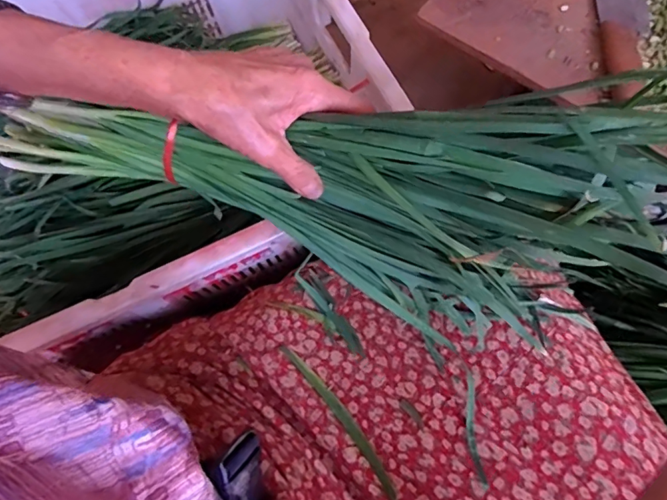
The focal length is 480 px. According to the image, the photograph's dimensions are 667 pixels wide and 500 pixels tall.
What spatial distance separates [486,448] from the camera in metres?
0.36

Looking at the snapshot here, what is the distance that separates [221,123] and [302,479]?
28.8 cm

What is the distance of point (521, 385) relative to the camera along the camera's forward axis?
0.38m

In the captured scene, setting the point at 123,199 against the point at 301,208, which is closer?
the point at 301,208

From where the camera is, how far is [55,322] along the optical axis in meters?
0.45

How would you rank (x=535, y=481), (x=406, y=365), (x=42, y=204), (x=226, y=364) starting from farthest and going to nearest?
(x=42, y=204), (x=226, y=364), (x=406, y=365), (x=535, y=481)

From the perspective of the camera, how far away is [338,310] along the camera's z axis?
0.48 meters

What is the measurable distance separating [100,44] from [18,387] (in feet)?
0.58

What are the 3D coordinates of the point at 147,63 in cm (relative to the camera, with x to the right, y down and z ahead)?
(-10.0, -10.2, 26.1)

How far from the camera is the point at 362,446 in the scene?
1.350ft

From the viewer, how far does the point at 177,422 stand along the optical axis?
312 mm

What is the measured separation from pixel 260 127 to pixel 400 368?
0.25 m

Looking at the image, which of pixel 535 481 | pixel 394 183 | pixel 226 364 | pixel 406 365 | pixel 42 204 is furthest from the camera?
pixel 42 204

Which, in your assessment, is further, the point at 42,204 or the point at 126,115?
the point at 42,204

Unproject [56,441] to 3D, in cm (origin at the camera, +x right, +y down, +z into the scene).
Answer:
(-12.4, 8.6, 23.1)

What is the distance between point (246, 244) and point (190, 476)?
0.22m

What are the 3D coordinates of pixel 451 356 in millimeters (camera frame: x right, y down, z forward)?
(106, 95, 425)

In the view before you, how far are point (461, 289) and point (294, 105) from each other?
7.30 inches

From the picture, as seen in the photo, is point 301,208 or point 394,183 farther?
point 301,208

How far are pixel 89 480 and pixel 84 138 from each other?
0.710 ft

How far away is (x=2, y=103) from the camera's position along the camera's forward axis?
0.30 metres

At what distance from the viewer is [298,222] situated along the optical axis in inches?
14.02

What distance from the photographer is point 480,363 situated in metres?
0.41
